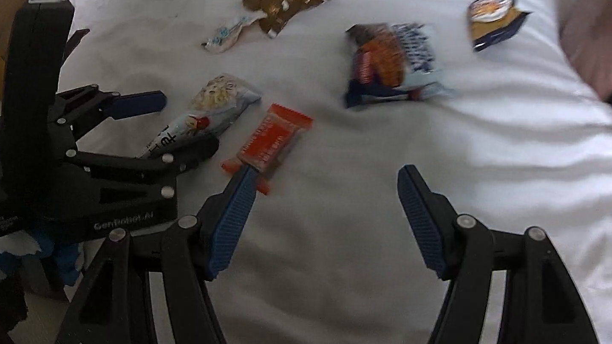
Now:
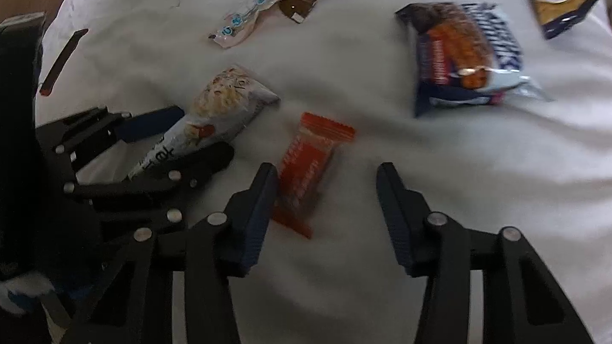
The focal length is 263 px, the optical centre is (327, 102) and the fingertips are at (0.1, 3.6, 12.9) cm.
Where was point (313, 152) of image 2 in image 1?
[279, 130]
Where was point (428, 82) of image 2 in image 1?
[355, 82]
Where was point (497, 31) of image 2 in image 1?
[416, 44]
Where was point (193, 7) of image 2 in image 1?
[189, 18]
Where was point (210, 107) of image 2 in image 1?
[205, 103]
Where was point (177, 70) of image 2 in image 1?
[173, 70]
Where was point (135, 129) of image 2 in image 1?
[124, 109]
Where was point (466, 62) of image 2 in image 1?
[385, 67]
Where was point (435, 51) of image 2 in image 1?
[363, 59]
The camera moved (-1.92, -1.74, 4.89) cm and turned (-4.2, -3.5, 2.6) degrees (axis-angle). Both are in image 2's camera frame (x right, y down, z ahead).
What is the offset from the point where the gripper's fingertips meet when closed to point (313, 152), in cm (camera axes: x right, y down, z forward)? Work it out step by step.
Same point in image 1: (279, 130)
Lens distortion: small
With the camera's turn undone = (279, 130) rotated by (4.2, 3.5, -2.6) degrees = (297, 112)
Parallax in y = 112 - 152 = -40 px
Pixels from centre = 112 - 102 = 10 px
Depth = (focal length × move down - pixels from centre × move ahead) / parallax = (263 × (-1.74) - 10 × 4.89) / (-40) = (-457.62 - 48.9) / (-40) = -506.52 / (-40) = 12.7 cm
Right of the camera = (x - centre x) × depth / focal length = (313 - 327) × 12.7 / 263 = -0.7 cm
Down from the camera = (y - centre y) × depth / focal length = (152 - 102) × 12.7 / 263 = 2.4 cm
Offset = (right, down, depth) - fingertips = (-0.7, 2.4, 12.7) - (0.1, 3.6, 12.9) = (-0.8, -1.2, -0.2) cm
Between the fingers? maybe
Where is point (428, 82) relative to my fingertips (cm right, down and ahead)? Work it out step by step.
Same point in image 1: (355, 82)
Lens distortion: small
With the camera's turn undone = (355, 82) rotated by (4.2, 3.5, -2.6) degrees = (370, 61)
Parallax in x = 370 - 428 = -58 px
Pixels from centre = 370 - 327 = 43 px
Depth = (focal length × move right - pixels from centre × move ahead) / parallax = (263 × (-1.92) - 43 × 4.89) / (-58) = (-504.96 - 210.27) / (-58) = -715.23 / (-58) = 12.3 cm
Right of the camera ≈ 5.0 cm
Down from the camera ≈ -1.0 cm
Offset = (right, down, depth) - fingertips = (5.0, -1.0, 12.3) - (0.1, 3.6, 12.9) = (4.9, -4.6, -0.6) cm
Between the fingers? no
